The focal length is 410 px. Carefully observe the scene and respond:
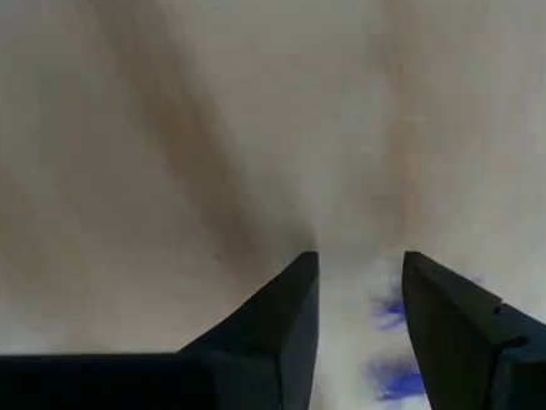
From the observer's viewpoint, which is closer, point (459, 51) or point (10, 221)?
point (459, 51)

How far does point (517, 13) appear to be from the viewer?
3.01 inches

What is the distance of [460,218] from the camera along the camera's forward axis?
10.7 centimetres

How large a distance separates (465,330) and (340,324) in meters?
0.07

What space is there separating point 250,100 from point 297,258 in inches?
1.56

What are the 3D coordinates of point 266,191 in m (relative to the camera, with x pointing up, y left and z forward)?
(0.003, 0.001, 0.100)

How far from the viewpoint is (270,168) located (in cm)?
9.6

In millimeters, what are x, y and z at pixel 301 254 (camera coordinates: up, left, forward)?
(-13, -8, 108)

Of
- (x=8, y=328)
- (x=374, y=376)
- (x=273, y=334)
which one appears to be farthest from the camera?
(x=374, y=376)

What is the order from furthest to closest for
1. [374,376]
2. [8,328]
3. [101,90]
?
[374,376] > [8,328] > [101,90]

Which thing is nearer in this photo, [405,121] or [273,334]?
[273,334]

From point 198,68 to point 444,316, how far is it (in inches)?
2.69

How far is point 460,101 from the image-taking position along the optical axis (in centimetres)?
8.8

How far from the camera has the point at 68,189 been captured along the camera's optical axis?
9.8cm

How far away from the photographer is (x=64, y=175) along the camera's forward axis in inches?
3.77

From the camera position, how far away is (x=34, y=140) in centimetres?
9.1

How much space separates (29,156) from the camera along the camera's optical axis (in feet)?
0.30

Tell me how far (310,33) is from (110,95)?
1.65 inches

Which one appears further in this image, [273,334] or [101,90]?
[101,90]

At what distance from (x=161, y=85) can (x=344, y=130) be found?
3.9 cm

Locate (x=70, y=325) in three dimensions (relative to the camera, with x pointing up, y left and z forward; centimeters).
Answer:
(-3.4, 5.7, 12.4)

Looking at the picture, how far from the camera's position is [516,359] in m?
0.05

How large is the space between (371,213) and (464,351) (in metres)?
0.05
